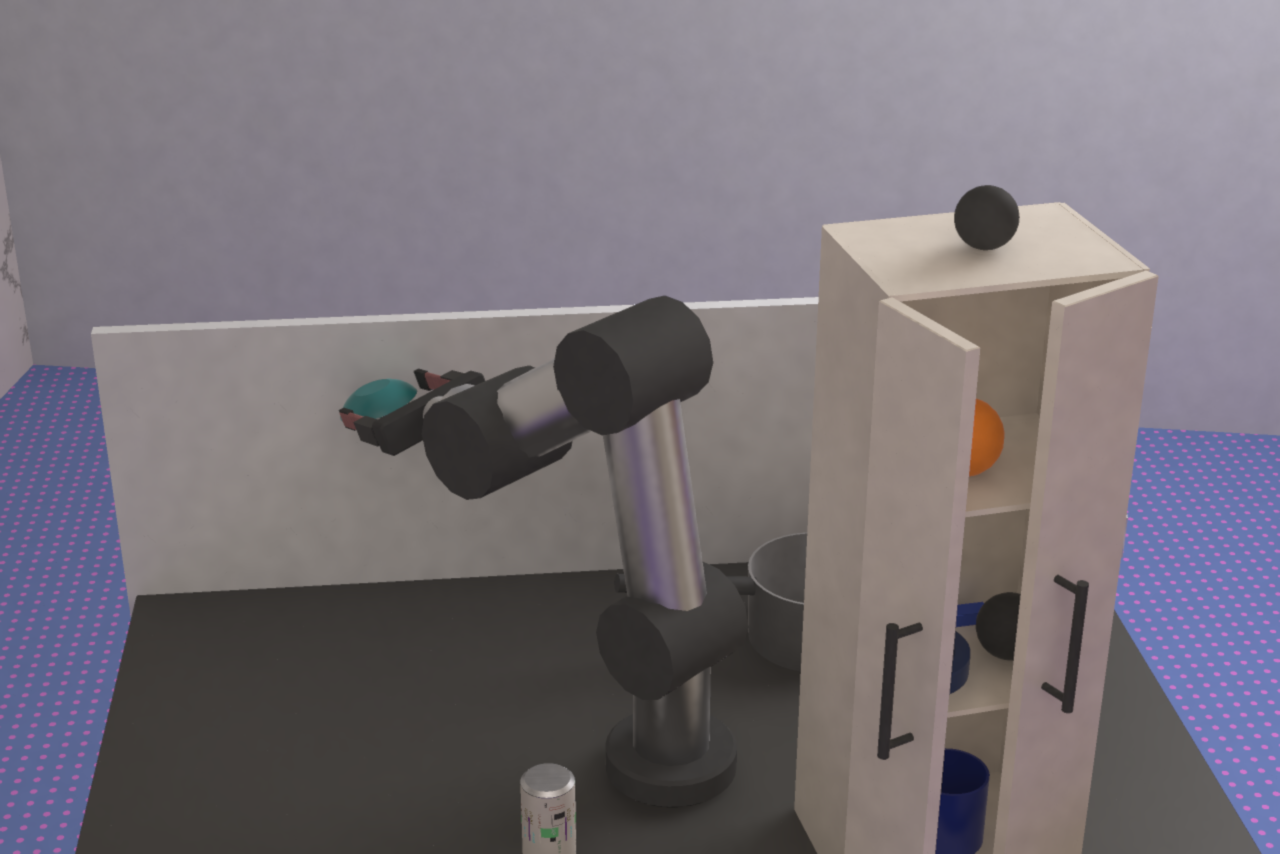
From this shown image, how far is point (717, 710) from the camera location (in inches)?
86.76

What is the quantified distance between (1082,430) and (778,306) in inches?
28.43

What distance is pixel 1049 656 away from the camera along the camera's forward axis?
1762 millimetres

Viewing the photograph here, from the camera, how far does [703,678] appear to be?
6.634 ft

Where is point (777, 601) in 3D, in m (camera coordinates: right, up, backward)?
(0.160, -0.203, -2.245)

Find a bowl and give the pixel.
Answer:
(380, 397)

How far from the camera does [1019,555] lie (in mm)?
1968

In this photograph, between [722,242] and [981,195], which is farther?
[722,242]

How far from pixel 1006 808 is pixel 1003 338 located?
0.446 meters

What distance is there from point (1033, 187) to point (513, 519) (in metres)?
2.318

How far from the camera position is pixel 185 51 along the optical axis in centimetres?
449.3

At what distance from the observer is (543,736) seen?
215.9 cm

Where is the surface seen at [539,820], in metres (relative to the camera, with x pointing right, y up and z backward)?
(-0.097, -0.382, -1.867)

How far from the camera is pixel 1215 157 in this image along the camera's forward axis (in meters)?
4.301

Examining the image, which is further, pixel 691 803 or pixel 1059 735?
pixel 691 803

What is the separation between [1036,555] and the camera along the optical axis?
66.63 inches

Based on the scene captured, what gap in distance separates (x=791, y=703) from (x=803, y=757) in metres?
0.228
